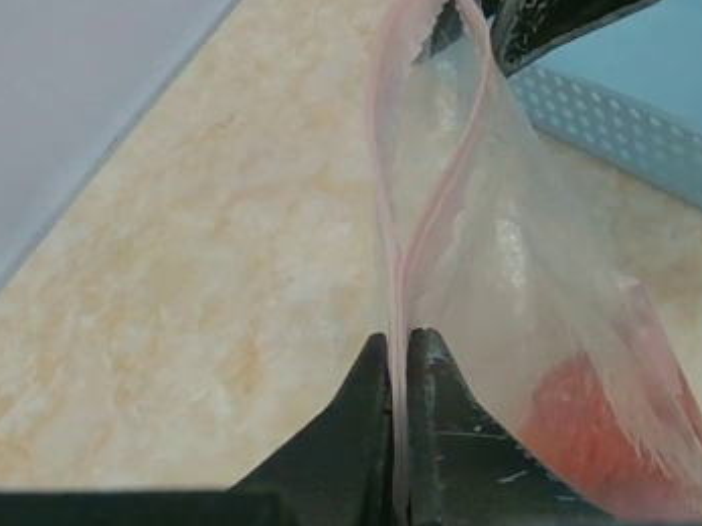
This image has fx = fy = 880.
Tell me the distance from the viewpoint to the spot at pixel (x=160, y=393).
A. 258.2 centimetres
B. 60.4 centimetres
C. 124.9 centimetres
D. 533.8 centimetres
B.
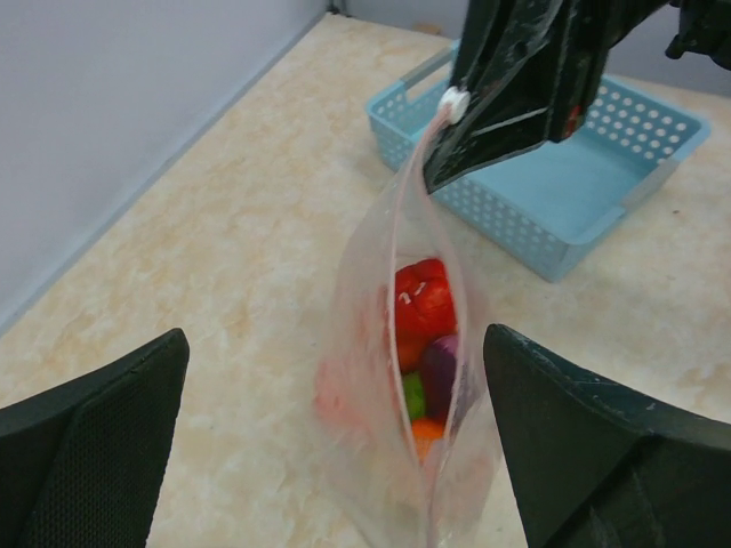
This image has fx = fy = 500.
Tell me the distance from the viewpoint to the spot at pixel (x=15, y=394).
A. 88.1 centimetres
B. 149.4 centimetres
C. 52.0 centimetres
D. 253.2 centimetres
C.
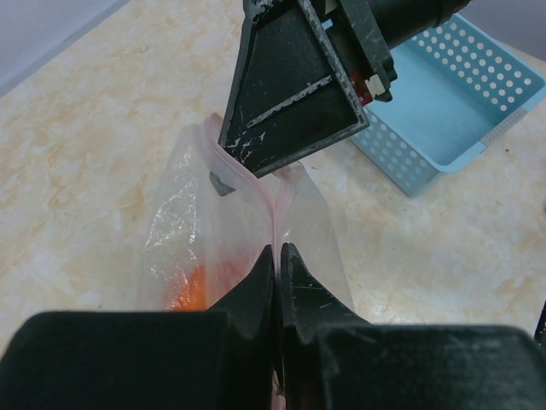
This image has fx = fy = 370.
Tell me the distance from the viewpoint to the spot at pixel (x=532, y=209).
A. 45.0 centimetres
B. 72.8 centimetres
A.
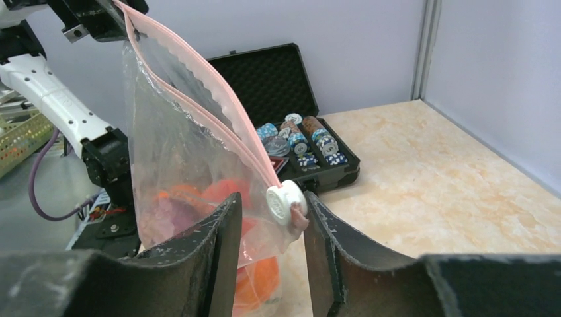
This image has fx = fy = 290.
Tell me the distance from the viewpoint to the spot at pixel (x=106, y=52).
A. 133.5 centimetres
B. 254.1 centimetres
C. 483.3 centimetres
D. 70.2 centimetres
D.
